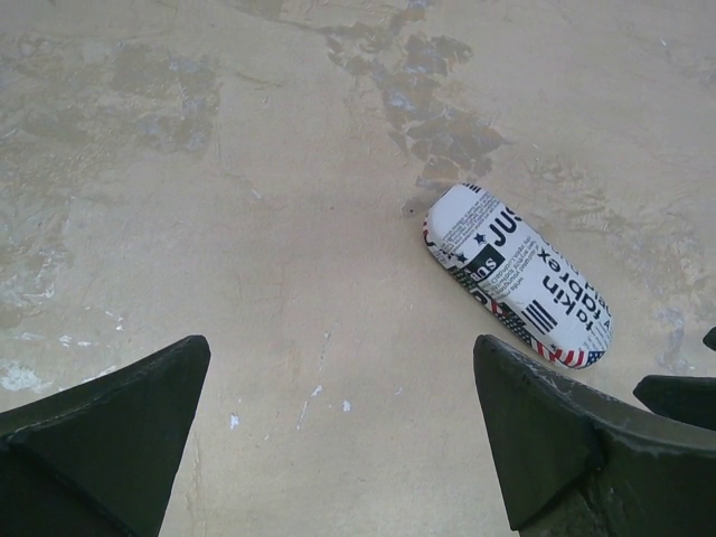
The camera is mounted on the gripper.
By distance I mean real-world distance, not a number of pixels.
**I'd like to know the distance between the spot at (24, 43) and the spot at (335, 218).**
240 millimeters.

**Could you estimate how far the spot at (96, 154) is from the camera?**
286 millimeters.

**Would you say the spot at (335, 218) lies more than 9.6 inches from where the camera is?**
Yes.

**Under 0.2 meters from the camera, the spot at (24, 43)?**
No.

